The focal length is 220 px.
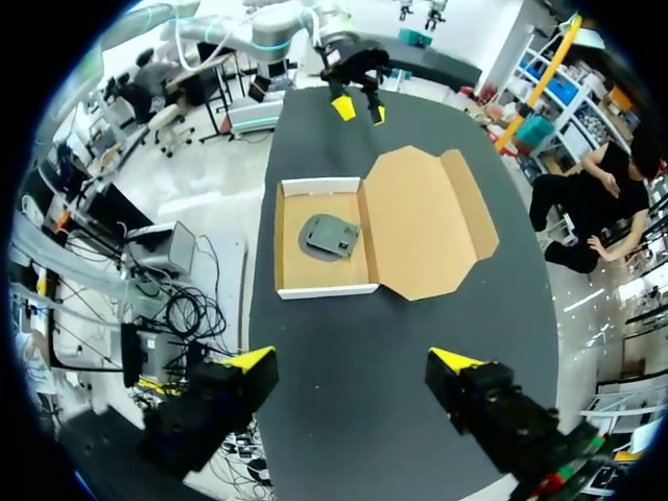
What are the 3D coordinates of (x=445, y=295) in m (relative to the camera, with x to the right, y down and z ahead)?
(0.168, 0.049, 0.356)

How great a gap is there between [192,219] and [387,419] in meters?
1.50

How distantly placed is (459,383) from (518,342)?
1.398ft

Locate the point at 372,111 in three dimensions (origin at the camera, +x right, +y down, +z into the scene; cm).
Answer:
(4.3, -29.8, 33.7)

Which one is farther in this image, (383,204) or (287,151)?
(287,151)

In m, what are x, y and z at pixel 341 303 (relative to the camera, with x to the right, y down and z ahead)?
(-0.011, 0.054, 0.334)

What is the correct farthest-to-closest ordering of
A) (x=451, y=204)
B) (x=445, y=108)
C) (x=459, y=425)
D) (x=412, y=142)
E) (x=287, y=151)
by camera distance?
(x=445, y=108) → (x=412, y=142) → (x=287, y=151) → (x=451, y=204) → (x=459, y=425)

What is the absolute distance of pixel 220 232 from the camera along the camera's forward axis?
114.2 cm

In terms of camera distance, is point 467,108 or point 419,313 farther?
point 467,108

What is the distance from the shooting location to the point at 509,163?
1.75 m

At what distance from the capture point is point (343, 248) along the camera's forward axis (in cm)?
35.3

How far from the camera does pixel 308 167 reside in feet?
1.37

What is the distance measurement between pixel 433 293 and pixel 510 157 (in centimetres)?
272.1

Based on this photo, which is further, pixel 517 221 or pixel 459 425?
pixel 517 221

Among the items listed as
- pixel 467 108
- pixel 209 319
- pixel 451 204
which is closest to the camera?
pixel 451 204

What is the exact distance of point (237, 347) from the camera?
0.87 m

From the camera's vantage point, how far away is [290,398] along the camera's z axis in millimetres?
277

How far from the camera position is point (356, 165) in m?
0.43

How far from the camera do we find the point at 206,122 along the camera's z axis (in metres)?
1.53

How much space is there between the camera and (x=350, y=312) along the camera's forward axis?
330mm

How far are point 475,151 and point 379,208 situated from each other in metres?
0.47

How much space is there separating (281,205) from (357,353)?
0.28 meters

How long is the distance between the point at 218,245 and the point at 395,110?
1.04 meters
